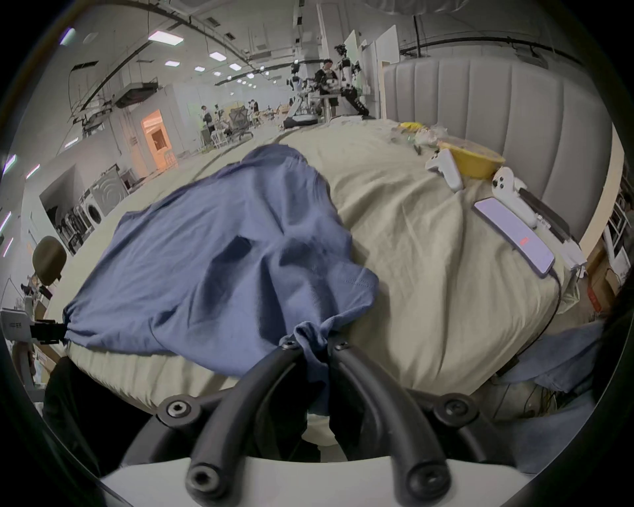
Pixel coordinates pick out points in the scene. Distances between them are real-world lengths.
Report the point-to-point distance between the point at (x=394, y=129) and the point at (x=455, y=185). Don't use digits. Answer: fifty-two centimetres
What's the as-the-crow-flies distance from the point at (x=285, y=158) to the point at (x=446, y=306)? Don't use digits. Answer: forty-two centimetres
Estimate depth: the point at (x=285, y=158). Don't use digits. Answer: forty centimetres
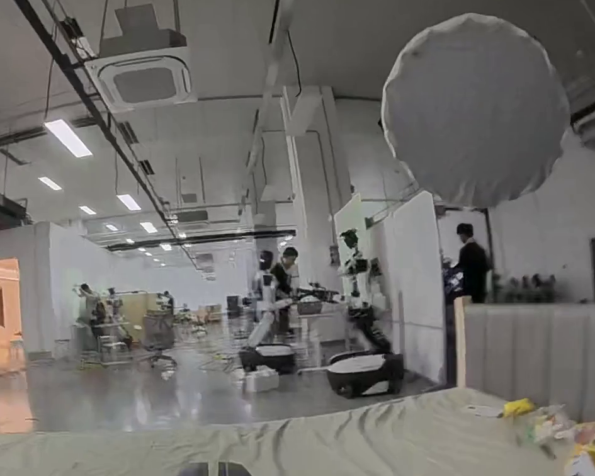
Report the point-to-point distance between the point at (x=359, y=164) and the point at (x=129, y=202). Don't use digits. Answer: five hundred nine centimetres
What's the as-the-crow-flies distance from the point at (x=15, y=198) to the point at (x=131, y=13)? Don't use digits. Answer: four hundred eighty-five centimetres
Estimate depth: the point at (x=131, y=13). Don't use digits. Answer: four hundred thirty-two centimetres
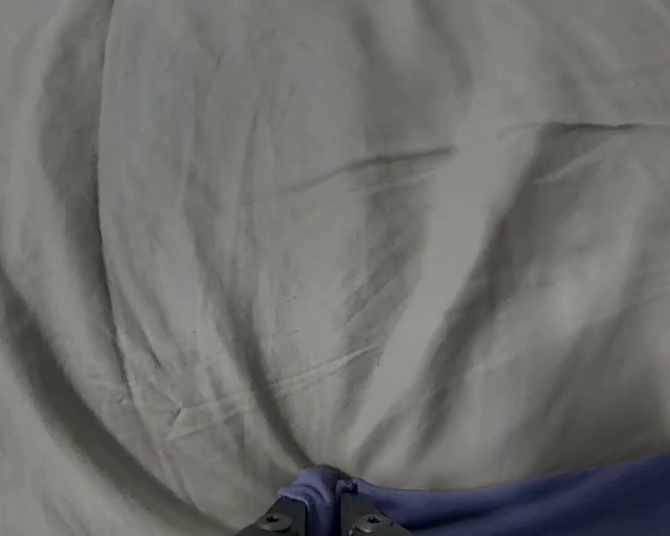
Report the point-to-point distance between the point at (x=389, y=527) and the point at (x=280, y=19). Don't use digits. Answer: twenty centimetres
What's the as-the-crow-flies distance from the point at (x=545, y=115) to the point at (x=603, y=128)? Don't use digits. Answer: three centimetres
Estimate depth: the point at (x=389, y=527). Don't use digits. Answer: seven centimetres
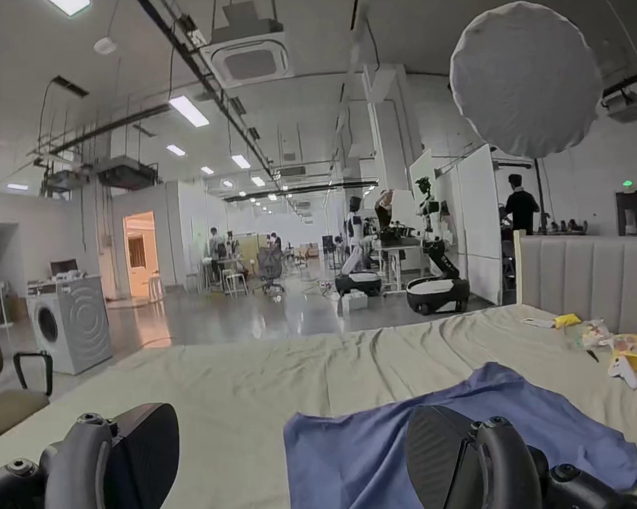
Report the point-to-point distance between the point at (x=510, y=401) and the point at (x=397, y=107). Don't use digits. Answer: seven hundred one centimetres
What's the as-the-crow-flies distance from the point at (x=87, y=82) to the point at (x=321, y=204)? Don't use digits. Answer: six hundred seventy-three centimetres
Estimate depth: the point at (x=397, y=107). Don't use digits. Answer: six hundred nineteen centimetres
